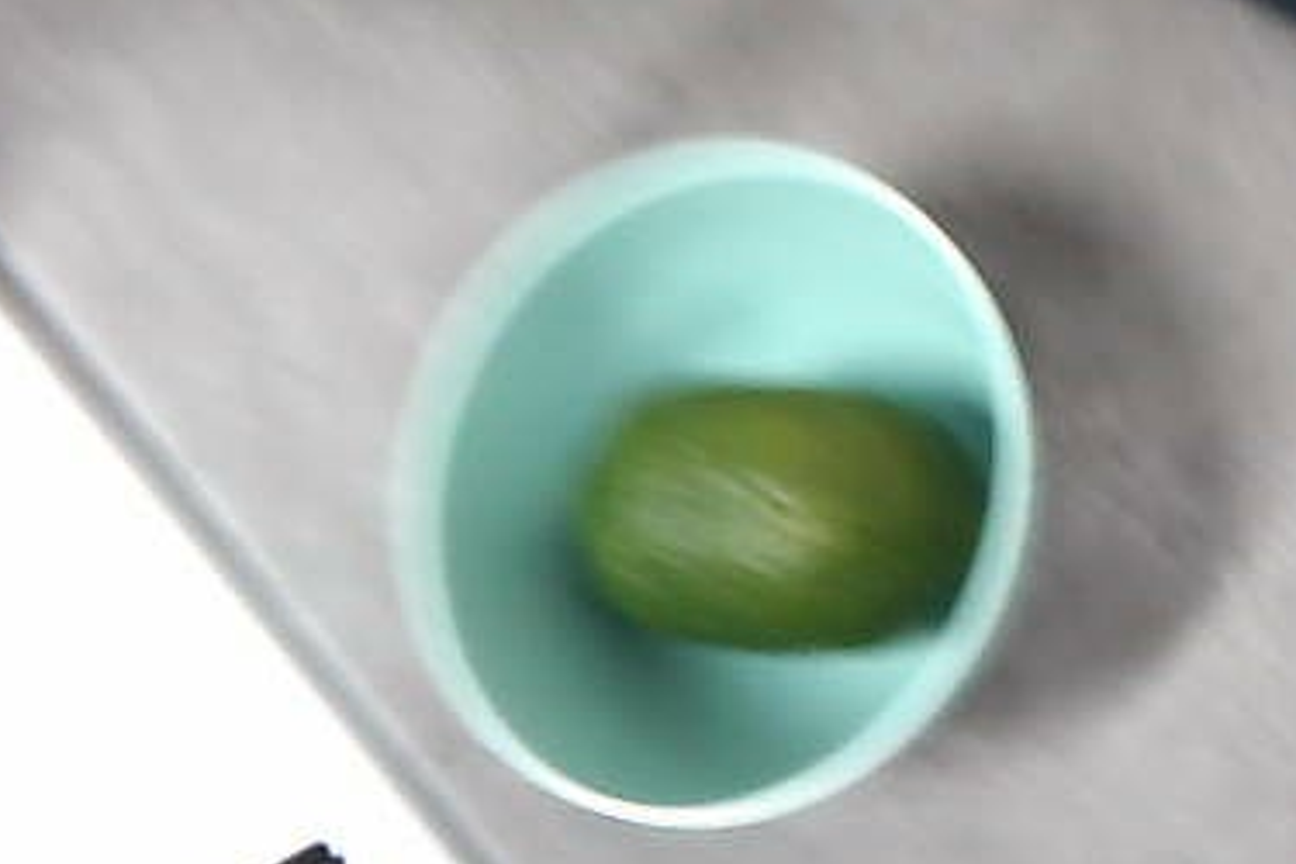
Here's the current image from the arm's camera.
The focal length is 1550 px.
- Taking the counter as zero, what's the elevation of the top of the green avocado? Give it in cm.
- 5.2 centimeters
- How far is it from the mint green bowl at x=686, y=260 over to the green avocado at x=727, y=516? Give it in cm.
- 6.1 centimeters
